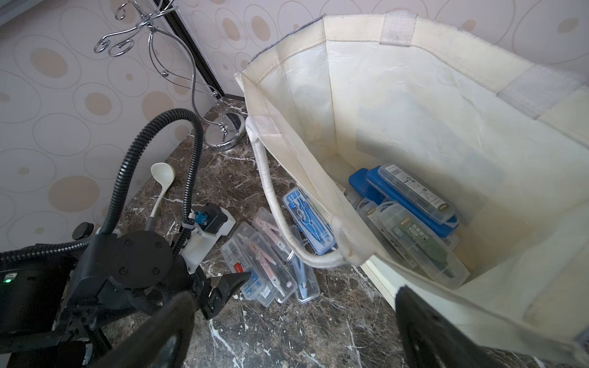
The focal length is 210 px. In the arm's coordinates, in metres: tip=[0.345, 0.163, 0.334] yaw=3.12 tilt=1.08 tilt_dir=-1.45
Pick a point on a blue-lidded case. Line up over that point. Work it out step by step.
Blue-lidded case: at (309, 221)
Going straight down, the gripper lands at: (341, 325)
Error right in the picture ≈ -0.044 m
Error up in the picture ≈ 0.174 m
Picture right, in the arm's axes = (cos(yaw), sin(yaw)) = (cos(3.12), sin(3.12)) = (-1.000, 0.022)
Picture up, in the arm's axes = (-sin(yaw), cos(yaw)) = (-0.022, -1.000)
Move = error right × picture right + error up × picture up = -0.044 × (-1.000, 0.022) + 0.174 × (-0.022, -1.000) = (0.040, -0.175) m
Goal = tip + move = (0.345, 0.163) + (0.040, -0.175) = (0.385, -0.012) m
Length of the move = √(0.040² + (-0.175)²) = 0.180 m
Lined up before moving (within 0.02 m)? 0.180 ≥ 0.02, so no
